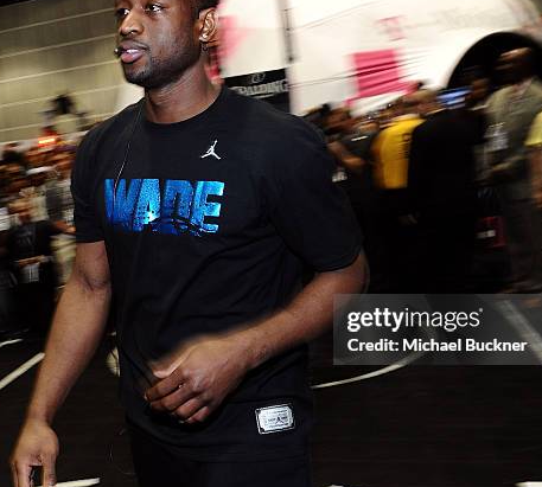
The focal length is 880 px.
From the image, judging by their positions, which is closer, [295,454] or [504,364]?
[295,454]

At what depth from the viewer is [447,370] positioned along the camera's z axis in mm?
5692

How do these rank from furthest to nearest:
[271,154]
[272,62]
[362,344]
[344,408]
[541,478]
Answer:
[272,62], [362,344], [344,408], [541,478], [271,154]

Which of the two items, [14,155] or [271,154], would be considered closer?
[271,154]

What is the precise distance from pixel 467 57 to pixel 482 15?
632mm

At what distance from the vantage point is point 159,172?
1852mm

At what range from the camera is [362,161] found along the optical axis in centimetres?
686

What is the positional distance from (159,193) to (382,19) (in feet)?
28.0

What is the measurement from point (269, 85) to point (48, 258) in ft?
8.60

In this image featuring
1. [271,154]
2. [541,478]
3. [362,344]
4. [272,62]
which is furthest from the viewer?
[272,62]

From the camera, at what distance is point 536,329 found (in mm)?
6220

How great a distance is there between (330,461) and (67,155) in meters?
4.72

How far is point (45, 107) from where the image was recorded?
1930cm

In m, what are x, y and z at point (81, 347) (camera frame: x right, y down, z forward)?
(-0.45, 0.25, 2.07)

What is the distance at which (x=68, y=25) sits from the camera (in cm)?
1913

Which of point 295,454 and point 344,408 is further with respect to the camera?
point 344,408

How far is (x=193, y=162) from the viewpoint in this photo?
5.98 ft

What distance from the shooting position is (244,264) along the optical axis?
1849 mm

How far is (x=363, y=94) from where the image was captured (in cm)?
971

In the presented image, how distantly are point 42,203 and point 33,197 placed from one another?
0.47ft

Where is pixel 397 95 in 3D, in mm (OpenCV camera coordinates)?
(1417, -1655, 9754)

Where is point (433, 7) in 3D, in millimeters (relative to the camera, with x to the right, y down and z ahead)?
(1898, -2757, 10179)

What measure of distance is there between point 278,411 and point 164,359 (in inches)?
10.6
